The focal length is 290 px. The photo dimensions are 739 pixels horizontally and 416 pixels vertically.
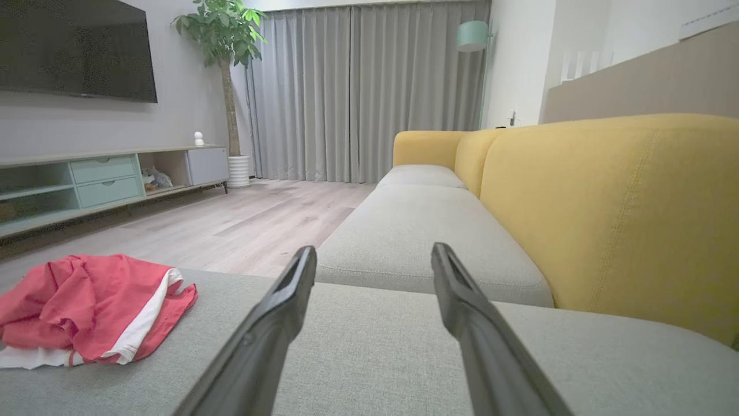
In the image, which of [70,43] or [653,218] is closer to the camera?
[653,218]

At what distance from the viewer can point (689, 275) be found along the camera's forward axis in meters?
0.47

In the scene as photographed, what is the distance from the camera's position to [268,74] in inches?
141.62

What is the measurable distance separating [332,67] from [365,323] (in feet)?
12.34

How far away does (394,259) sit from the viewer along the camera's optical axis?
655 millimetres

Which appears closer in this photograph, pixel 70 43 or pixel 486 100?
pixel 70 43

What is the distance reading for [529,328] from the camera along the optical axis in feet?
1.26

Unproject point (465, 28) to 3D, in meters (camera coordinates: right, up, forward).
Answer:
(0.908, 1.944, 2.682)

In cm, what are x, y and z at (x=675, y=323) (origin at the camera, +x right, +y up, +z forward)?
(55.8, -16.8, 49.6)

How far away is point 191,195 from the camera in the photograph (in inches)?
115.15

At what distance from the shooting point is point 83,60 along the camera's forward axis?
1.81m

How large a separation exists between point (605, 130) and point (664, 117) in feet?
0.32

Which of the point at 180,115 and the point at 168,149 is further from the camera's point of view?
the point at 180,115

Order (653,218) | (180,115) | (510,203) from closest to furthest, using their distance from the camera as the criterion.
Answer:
1. (653,218)
2. (510,203)
3. (180,115)

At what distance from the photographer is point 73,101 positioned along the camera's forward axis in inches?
73.04

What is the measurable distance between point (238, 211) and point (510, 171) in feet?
6.77

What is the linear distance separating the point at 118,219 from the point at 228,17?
83.73 inches

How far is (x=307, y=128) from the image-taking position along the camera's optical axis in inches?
146.29

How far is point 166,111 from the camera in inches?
102.37

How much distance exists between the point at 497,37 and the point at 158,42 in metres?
3.12

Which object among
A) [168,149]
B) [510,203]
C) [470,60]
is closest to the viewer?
[510,203]

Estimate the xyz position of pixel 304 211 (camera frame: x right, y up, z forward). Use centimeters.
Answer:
(-54.8, 16.7, 238.5)

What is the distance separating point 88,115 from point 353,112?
8.243ft
